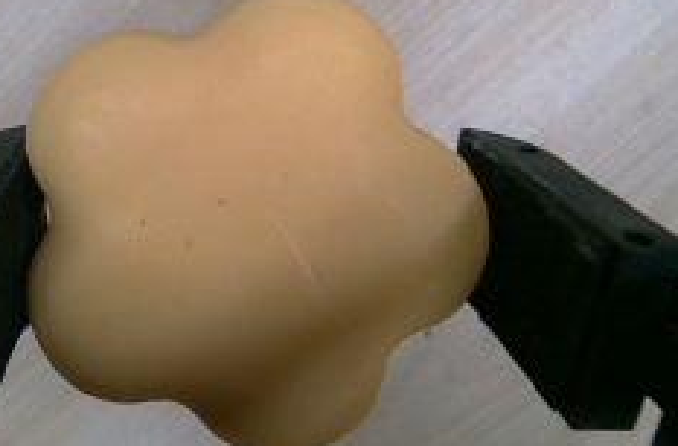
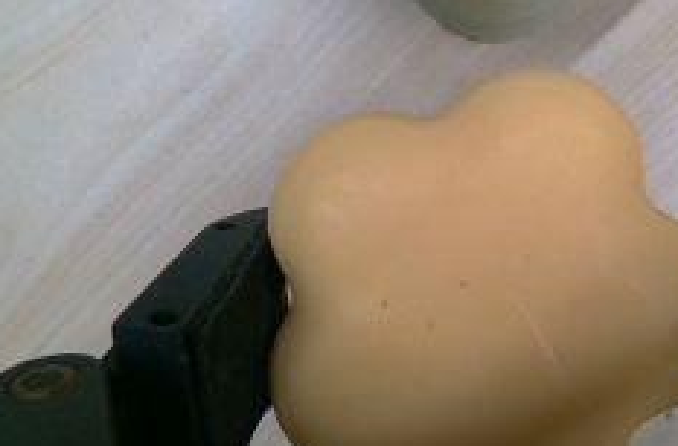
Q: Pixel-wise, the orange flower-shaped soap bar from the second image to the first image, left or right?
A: left
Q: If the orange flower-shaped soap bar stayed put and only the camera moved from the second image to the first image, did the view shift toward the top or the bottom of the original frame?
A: the bottom
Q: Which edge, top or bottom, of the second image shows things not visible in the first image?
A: top
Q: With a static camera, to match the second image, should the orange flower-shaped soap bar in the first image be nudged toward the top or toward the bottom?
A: toward the bottom
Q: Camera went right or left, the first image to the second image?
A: left
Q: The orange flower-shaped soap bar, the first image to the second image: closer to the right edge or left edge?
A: right edge
